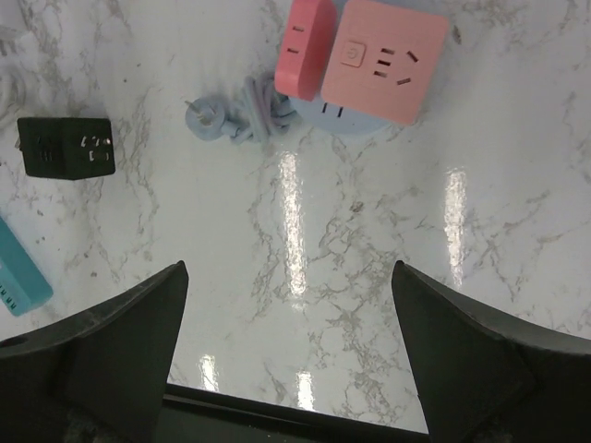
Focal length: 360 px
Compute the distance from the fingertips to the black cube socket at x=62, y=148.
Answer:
30.2 cm
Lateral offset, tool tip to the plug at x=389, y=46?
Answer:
right by 5.7 cm
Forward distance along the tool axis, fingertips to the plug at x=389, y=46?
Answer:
12.7 cm
